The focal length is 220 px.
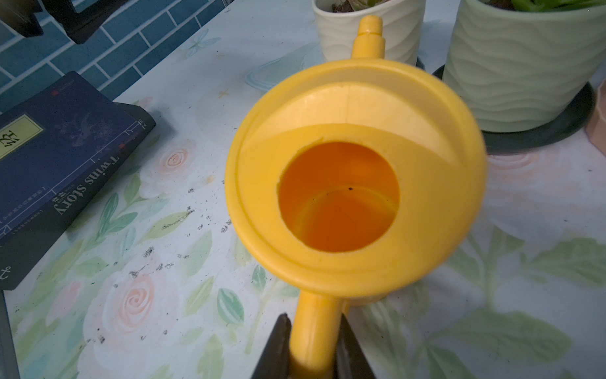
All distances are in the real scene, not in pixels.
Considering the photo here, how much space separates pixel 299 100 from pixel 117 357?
0.854 ft

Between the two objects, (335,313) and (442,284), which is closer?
(335,313)

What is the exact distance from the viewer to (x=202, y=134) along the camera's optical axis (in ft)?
1.115

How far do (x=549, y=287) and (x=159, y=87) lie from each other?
62.4 centimetres

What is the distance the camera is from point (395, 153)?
2.92 inches

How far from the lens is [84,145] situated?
0.936ft

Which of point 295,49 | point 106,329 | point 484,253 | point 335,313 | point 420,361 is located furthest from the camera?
point 295,49

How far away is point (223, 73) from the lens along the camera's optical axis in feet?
1.397

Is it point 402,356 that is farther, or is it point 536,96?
point 536,96

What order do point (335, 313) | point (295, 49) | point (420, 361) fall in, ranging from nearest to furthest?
point (335, 313)
point (420, 361)
point (295, 49)

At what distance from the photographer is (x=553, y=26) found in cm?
13.5

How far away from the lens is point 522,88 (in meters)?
0.164

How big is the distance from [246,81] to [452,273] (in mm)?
385

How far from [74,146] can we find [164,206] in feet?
0.446

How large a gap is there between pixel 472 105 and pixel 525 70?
4.0 cm

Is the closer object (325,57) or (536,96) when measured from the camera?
(536,96)

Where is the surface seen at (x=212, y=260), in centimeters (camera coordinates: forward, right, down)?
(22.0, -8.9, 6.6)

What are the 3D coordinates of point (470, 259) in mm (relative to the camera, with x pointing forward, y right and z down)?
(162, 125, 49)

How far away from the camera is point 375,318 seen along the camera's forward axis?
15.8 centimetres

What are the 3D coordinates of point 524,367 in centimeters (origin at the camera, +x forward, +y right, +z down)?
(12.5, 13.1, 9.8)

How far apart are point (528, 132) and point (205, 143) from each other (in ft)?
1.193

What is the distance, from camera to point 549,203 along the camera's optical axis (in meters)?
0.166

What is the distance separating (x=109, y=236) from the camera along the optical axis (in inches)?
10.95
